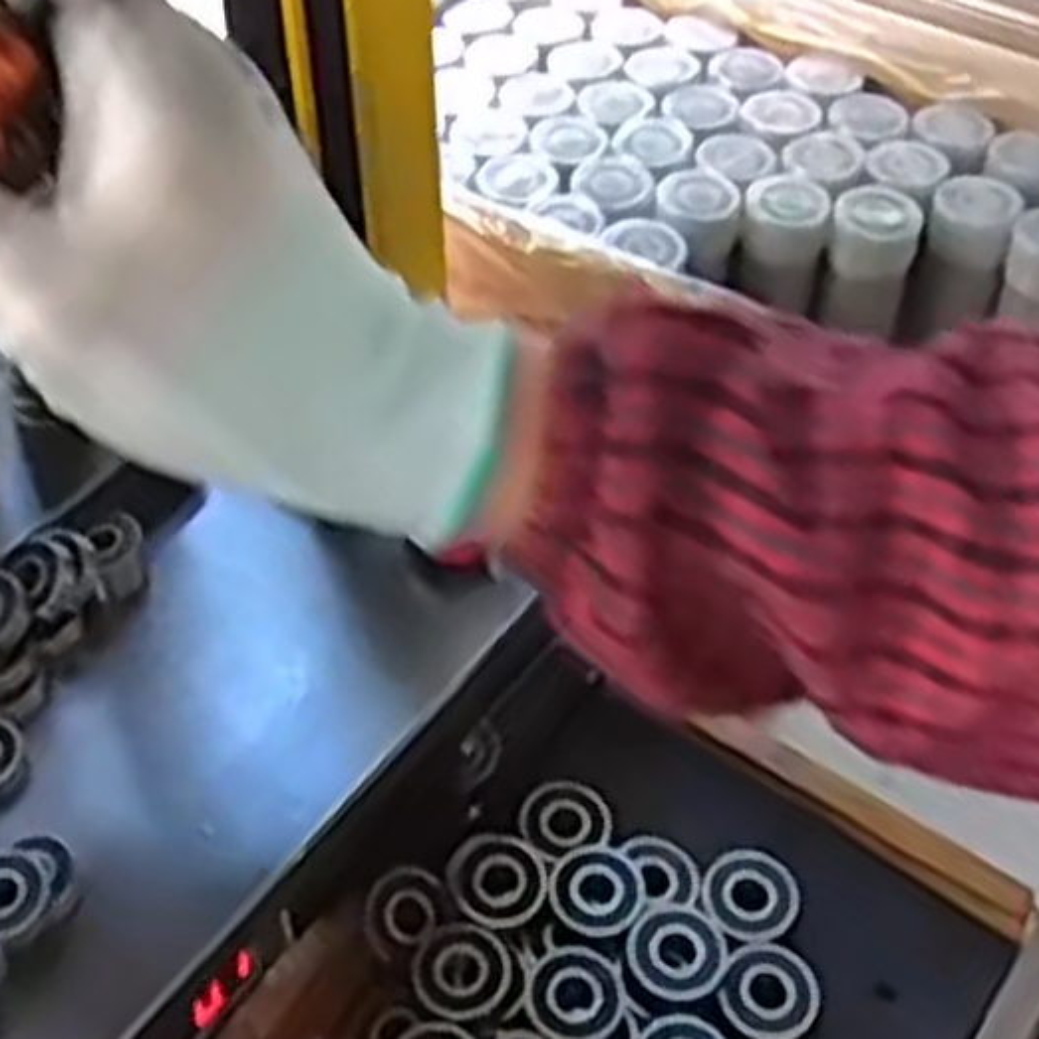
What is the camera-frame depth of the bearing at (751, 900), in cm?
52.8
